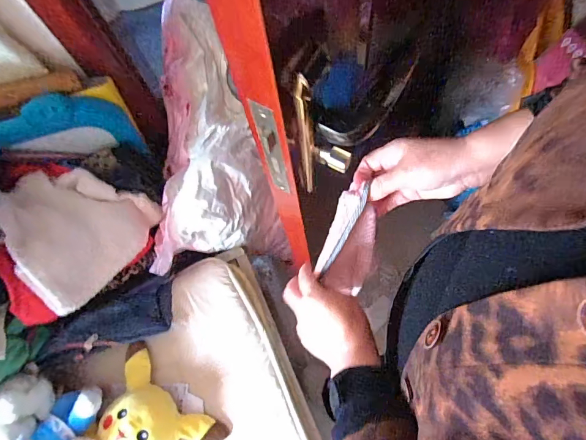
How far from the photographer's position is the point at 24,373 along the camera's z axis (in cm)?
70.2

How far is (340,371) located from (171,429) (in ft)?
1.697

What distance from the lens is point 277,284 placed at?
1.318 meters

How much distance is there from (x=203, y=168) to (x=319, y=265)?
1.440ft

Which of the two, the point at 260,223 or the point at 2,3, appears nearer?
the point at 2,3

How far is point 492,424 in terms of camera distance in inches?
6.35

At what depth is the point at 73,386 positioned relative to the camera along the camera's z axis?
753 millimetres

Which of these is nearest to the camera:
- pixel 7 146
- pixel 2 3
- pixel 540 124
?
pixel 540 124

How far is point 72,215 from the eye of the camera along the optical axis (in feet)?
2.563

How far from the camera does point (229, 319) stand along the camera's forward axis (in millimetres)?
829

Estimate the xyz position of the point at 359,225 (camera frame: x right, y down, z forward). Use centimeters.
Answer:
(7.4, 0.8, 42.7)

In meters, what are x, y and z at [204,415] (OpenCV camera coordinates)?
(-0.176, 0.395, 0.760)

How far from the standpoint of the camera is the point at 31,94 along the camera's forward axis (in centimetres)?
70.9

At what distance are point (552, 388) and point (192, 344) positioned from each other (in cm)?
77.5

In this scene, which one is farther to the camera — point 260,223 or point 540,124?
point 260,223

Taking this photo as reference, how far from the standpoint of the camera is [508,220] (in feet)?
0.717

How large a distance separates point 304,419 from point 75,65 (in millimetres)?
774

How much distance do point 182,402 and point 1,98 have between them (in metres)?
0.620

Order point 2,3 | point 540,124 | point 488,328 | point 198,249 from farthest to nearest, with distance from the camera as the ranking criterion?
point 198,249 → point 2,3 → point 540,124 → point 488,328

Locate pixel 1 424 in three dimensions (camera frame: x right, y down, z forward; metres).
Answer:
(-0.477, 0.339, 0.639)

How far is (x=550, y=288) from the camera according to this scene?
15.8 centimetres

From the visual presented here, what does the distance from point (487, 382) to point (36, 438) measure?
0.820 metres

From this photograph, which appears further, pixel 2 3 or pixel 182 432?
pixel 182 432
